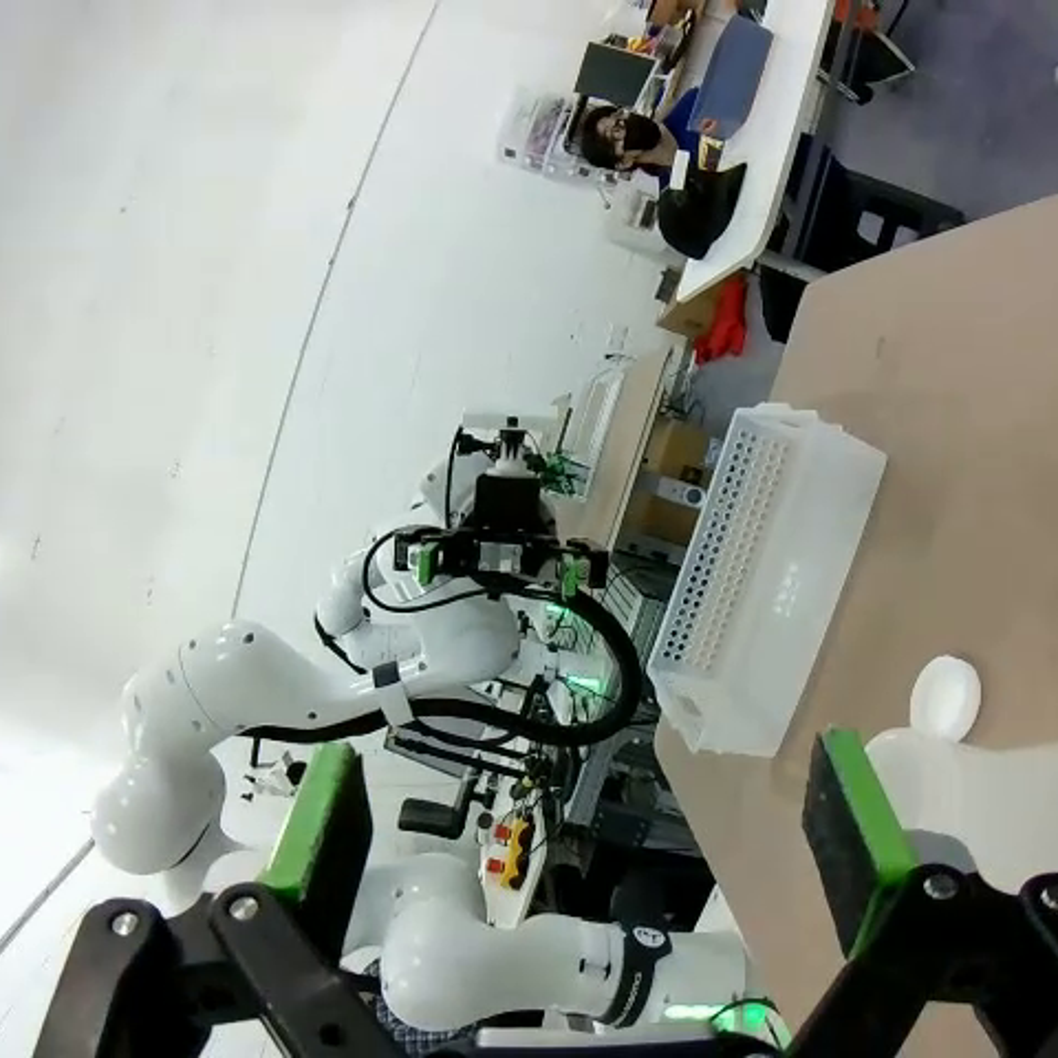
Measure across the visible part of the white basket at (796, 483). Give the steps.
True size: about 27.5 cm
Edges: (704, 747), (817, 418)
Size in the image = sqrt((817 - 704)^2 + (747 - 418)^2) = 348 px
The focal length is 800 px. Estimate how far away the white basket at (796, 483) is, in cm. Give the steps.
Distance = focal length * true size / size in the image = 800 * 27.5 / 348 = 63.2 cm
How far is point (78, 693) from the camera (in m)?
3.90
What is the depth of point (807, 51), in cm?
110.3
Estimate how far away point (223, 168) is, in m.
3.76
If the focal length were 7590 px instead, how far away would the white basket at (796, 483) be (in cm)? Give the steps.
Distance = focal length * true size / size in the image = 7590 * 27.5 / 348 = 599.8 cm
